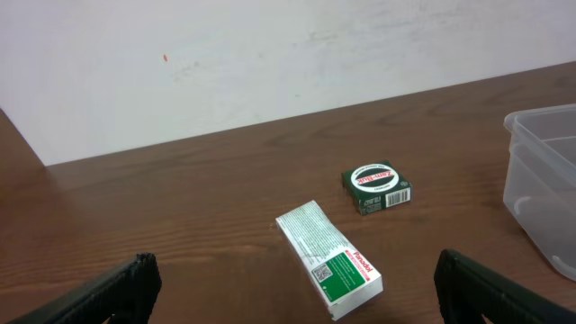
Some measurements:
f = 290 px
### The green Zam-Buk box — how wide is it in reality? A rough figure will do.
About 7 centimeters

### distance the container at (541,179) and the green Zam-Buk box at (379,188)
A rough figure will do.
About 14 centimeters

